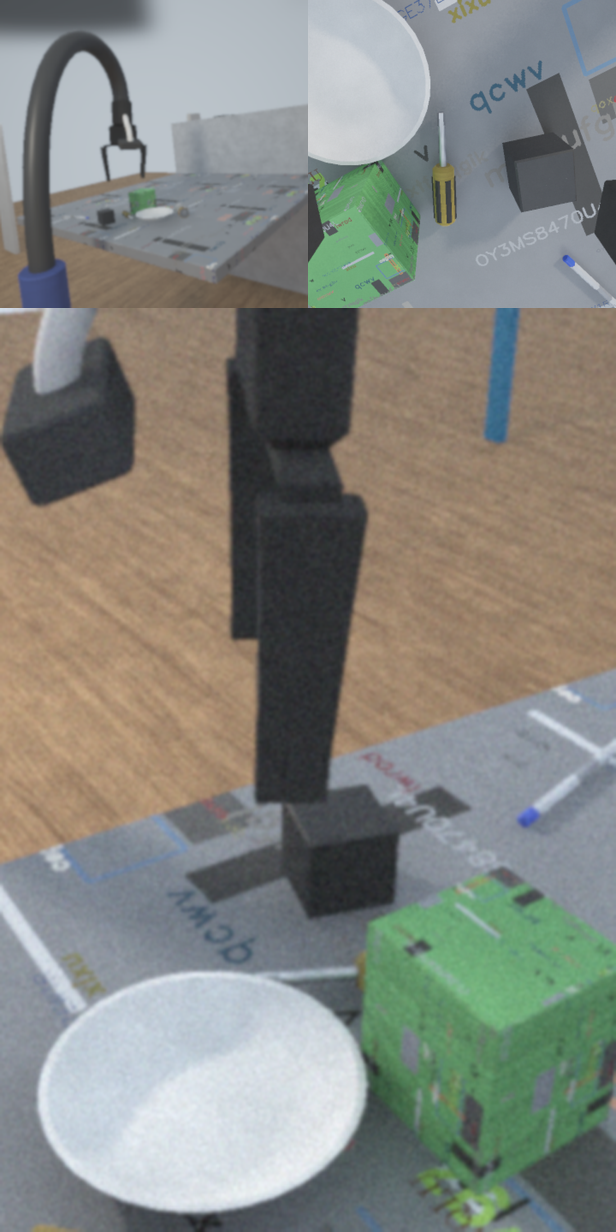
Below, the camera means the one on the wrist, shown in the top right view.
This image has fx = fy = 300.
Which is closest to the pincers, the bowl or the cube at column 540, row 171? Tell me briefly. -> Closest is the cube.
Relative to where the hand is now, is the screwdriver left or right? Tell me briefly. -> left
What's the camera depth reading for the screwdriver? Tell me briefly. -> Somewhere near 23.1 centimetres.
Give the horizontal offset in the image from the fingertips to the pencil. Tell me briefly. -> 13.1 centimetres to the right.
